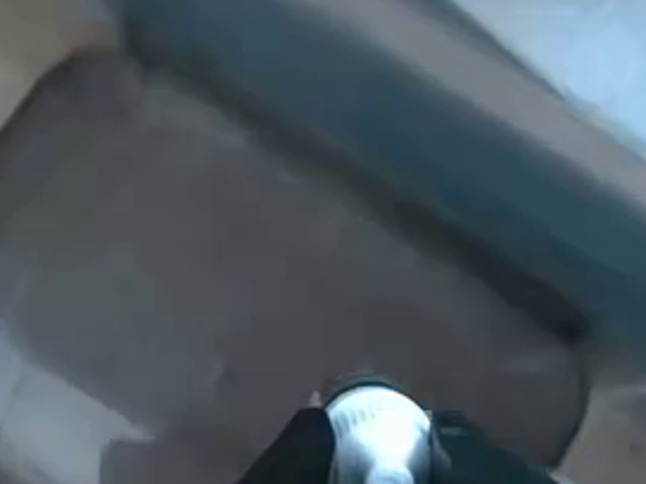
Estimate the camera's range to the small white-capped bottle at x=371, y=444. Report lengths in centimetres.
About 9.8 centimetres
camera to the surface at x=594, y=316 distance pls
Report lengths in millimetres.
About 207 millimetres
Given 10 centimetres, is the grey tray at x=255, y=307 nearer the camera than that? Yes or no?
No
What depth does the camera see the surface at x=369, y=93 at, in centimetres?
About 20.7 centimetres
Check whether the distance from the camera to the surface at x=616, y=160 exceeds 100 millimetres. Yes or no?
Yes
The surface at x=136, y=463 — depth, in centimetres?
About 19.2 centimetres
